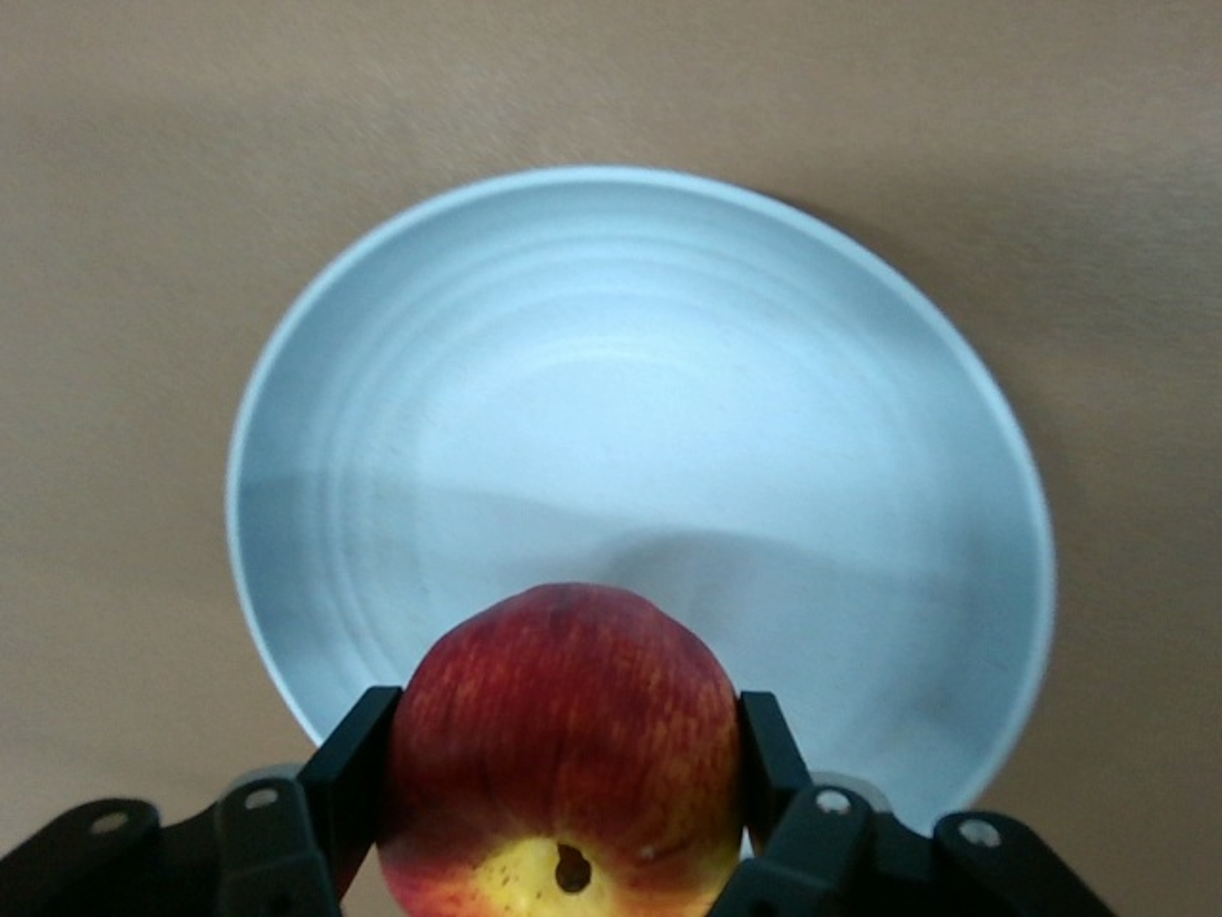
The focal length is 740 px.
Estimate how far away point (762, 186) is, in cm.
16.4
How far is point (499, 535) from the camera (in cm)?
20.2
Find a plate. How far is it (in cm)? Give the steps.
Location: (642, 381)
Edge pixels: (237, 419), (1051, 537)
Apparent size = sqrt((1051 - 237)^2 + (537 - 419)^2) = 823 px
Actual size: about 18.7 cm
Depth = focal length * actual size / apparent size = 740 * 18.7 / 823 = 16.8 cm
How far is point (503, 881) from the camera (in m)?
0.125
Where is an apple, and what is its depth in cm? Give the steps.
Location: (562, 765)
Edge pixels: (390, 749), (737, 749)
Apparent size = 737 - 390 = 347 px
Actual size: about 6.0 cm
Depth = focal length * actual size / apparent size = 740 * 6.0 / 347 = 12.8 cm
